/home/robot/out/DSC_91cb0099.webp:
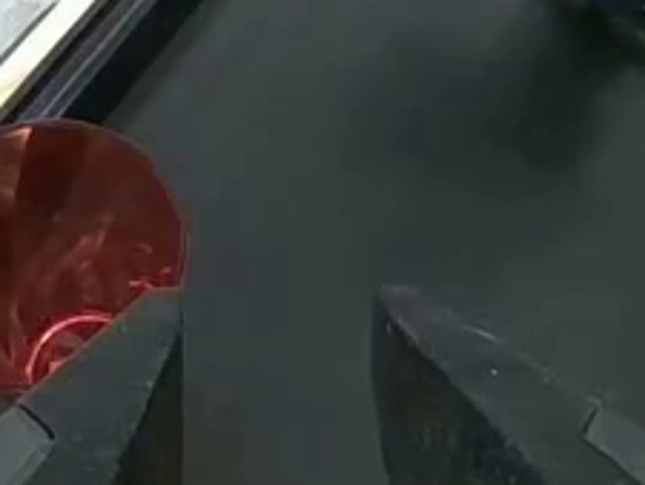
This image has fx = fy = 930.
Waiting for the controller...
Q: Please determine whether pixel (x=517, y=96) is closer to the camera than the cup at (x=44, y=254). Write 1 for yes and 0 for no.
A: 0
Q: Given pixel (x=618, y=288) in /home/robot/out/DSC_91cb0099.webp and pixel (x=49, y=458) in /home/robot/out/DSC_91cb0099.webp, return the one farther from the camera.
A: pixel (x=618, y=288) in /home/robot/out/DSC_91cb0099.webp
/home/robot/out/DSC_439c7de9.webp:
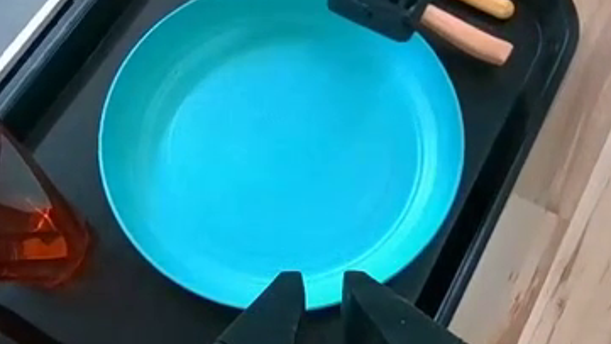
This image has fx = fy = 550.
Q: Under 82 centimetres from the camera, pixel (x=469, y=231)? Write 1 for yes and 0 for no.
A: 1
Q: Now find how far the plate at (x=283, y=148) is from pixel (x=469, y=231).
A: 14.6 centimetres
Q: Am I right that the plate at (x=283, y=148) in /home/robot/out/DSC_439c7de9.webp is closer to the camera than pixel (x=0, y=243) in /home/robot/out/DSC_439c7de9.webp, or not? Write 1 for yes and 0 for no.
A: 0
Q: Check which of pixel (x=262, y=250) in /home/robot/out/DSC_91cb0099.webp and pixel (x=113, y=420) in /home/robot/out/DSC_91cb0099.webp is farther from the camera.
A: pixel (x=262, y=250) in /home/robot/out/DSC_91cb0099.webp
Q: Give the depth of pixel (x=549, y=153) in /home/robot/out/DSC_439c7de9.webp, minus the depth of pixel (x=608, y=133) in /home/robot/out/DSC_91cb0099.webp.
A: -9.2 centimetres
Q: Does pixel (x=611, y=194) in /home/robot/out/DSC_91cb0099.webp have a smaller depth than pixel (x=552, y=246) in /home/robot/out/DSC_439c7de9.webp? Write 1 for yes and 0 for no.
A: 0
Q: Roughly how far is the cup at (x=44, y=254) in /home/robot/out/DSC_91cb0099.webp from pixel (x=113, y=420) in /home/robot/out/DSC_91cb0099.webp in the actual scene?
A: 28.3 centimetres
